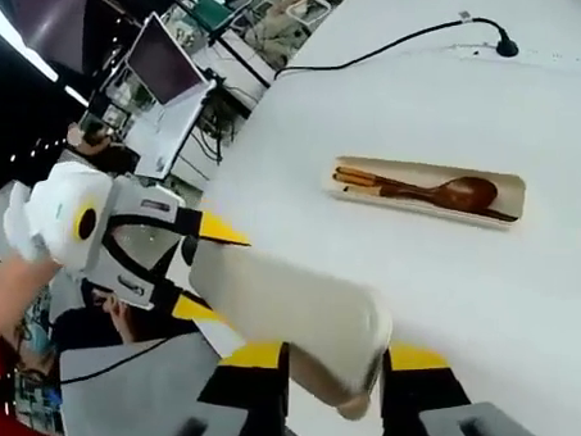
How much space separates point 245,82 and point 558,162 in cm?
212.7

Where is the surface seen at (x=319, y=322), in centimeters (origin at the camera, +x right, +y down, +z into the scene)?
(1.3, 4.9, 12.0)

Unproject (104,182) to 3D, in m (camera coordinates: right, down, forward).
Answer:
(-0.144, -0.027, 0.171)

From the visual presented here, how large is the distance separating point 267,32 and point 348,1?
156.8 cm

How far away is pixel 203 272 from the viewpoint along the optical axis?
0.243 m

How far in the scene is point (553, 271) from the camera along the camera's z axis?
0.502ft

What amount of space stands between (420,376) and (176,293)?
0.188 metres

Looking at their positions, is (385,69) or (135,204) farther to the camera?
(385,69)

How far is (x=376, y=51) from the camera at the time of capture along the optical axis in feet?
1.337

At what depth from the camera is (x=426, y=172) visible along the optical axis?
26.5 cm

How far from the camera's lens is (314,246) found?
1.128 feet

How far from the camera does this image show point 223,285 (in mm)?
203

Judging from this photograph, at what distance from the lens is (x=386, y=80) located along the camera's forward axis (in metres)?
0.388

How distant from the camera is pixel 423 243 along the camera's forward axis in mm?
253

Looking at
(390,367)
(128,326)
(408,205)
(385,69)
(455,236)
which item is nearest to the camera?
(390,367)

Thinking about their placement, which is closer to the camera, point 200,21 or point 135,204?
point 135,204

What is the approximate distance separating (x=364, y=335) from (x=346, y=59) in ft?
1.796

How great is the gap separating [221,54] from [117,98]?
123.56 inches

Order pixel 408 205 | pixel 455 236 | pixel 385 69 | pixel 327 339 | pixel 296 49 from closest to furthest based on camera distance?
pixel 327 339
pixel 455 236
pixel 408 205
pixel 385 69
pixel 296 49

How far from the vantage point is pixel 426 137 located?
0.984ft

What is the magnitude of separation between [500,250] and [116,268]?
0.340 m

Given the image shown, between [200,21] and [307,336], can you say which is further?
[200,21]

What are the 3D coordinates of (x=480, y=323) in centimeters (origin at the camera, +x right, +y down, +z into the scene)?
(16.7, 9.6, 18.5)
